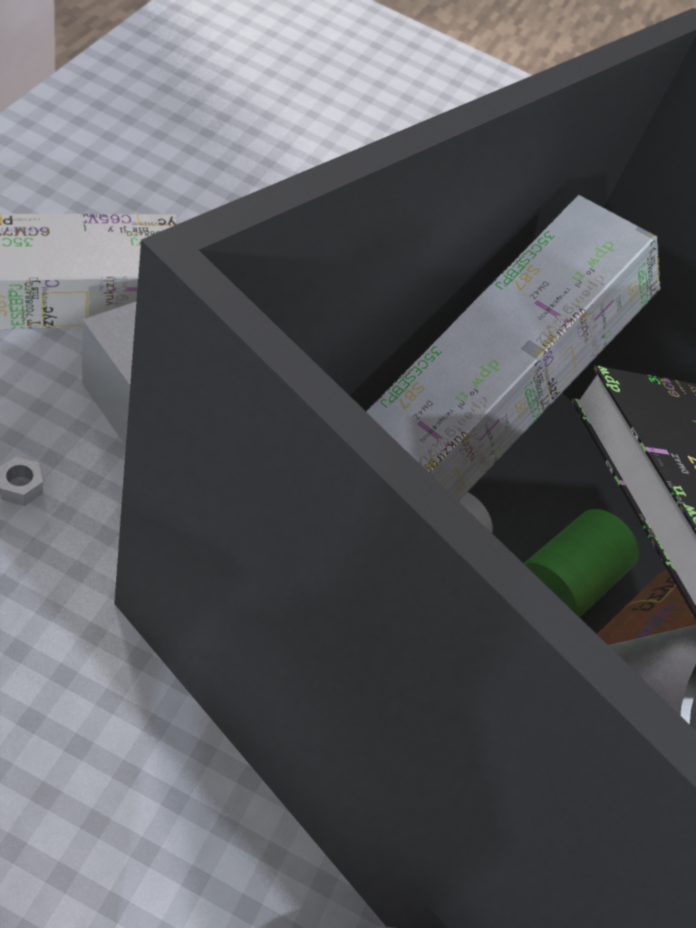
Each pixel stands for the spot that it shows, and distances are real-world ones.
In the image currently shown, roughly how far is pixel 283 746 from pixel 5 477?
0.189 metres

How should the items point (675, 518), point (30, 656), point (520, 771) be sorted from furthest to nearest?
point (30, 656) > point (675, 518) > point (520, 771)

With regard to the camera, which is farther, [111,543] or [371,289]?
[111,543]

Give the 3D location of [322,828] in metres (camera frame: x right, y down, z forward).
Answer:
(-0.010, 0.146, 0.399)

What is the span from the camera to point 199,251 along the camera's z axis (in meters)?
0.284

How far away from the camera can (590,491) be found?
55.3cm

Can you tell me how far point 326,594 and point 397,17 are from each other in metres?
0.646

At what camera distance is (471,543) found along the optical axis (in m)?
0.245

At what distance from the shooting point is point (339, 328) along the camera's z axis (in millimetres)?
389

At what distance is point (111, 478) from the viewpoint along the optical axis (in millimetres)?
493

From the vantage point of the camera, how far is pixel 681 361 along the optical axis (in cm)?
52.2

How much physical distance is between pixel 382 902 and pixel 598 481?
0.266 metres

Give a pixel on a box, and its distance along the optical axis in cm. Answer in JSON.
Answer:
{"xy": [520, 343], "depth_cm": 40.7}

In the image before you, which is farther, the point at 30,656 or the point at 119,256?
the point at 119,256

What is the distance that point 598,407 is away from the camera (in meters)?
0.329

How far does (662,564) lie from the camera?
0.535 m

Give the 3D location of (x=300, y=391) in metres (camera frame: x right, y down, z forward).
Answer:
(-0.012, -0.019, 0.262)

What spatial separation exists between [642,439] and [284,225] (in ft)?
0.421
